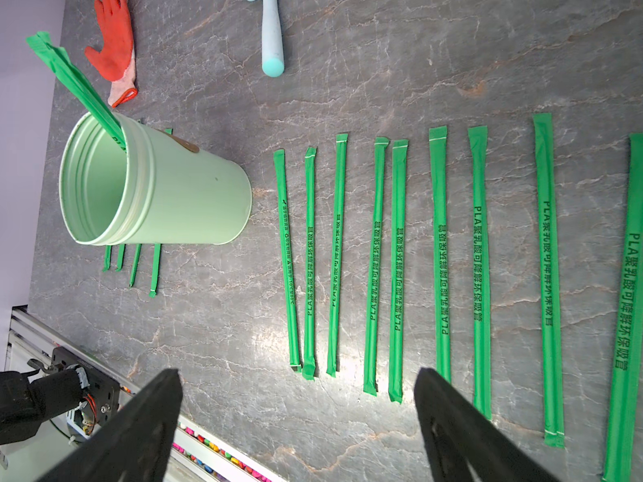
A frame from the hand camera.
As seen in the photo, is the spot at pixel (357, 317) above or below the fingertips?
above
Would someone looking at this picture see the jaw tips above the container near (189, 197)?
no
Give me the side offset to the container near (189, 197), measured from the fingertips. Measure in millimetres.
left 101
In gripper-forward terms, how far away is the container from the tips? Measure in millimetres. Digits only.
180
